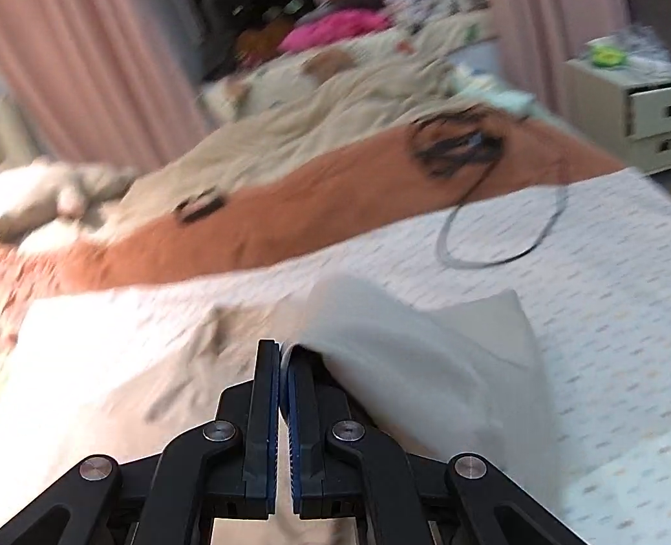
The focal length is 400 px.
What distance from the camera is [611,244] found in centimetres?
44.6

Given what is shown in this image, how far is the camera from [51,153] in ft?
4.506

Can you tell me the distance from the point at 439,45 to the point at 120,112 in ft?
4.051

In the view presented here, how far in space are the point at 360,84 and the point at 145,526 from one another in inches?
48.03

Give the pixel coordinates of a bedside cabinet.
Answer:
[642,112]

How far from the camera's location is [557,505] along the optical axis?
0.813 ft

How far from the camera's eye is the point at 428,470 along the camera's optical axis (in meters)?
0.078

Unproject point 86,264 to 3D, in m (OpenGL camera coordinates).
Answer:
(-0.567, 0.014, -0.813)

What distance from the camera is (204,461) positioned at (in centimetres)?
7.1

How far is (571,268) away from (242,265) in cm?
52.7

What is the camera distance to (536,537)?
56 mm

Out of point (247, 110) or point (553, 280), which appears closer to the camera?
point (553, 280)

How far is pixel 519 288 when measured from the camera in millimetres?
456

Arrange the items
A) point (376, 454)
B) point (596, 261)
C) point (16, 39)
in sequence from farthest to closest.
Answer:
point (16, 39)
point (596, 261)
point (376, 454)

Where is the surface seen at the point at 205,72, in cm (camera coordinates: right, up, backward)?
(-48.3, 76.8, -137.6)

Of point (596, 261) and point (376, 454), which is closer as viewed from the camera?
point (376, 454)

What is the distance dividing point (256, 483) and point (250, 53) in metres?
1.893

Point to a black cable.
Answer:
[459, 150]

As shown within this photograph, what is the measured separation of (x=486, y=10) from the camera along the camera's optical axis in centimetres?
133.4
